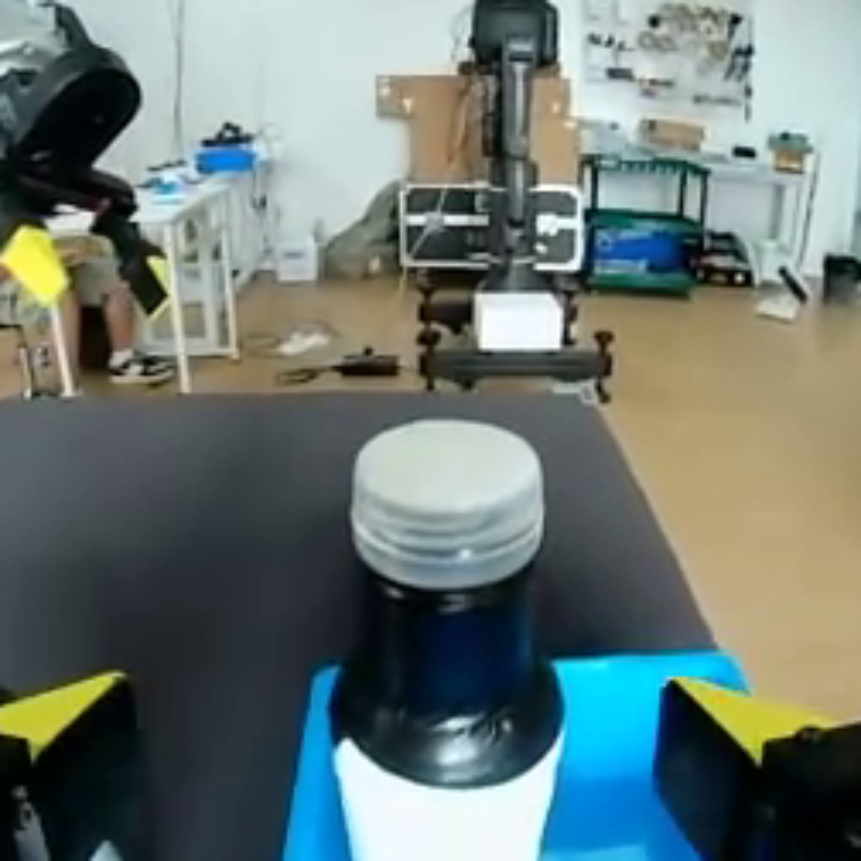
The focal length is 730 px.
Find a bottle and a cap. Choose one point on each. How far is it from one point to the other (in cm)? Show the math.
Bottle: pixel (449, 688), depth ≈ 15.3 cm
Cap: pixel (449, 490), depth ≈ 14.1 cm
Difference across the image ≈ 4.5 cm
Depth difference = 15.3 − 14.1 = 1.2 cm
Distance = √(difference across the image² + depth difference²) = √(4.5² + 1.2²) = 4.7 cm
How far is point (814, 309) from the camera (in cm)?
358.6
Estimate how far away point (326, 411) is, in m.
0.65
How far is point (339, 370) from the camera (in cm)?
277.8
